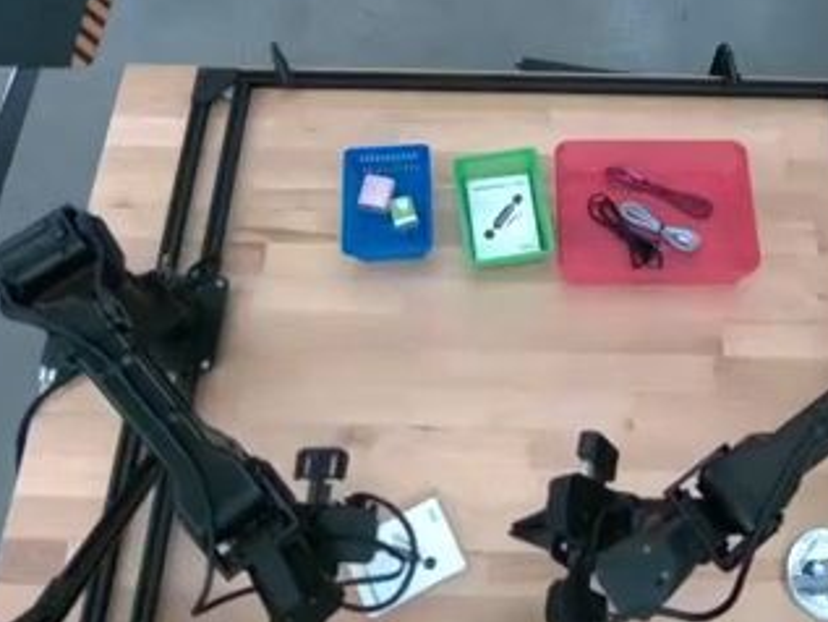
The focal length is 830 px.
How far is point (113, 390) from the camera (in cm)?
65.1
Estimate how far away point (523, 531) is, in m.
0.819
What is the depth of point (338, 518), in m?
0.811
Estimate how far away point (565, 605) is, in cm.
72.7
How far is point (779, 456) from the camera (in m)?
0.684
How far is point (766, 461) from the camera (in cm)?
68.7
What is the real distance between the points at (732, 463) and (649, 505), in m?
0.096
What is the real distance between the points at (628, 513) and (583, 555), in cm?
6.1
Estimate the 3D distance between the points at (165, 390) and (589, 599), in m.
0.409
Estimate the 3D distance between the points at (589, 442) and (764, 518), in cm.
19.0
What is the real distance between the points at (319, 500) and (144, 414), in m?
0.261
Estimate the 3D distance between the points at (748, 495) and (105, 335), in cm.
53.0
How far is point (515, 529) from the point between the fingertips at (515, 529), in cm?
0.9
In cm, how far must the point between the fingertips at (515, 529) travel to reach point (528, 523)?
2.4
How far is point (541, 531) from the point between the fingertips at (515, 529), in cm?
4.4
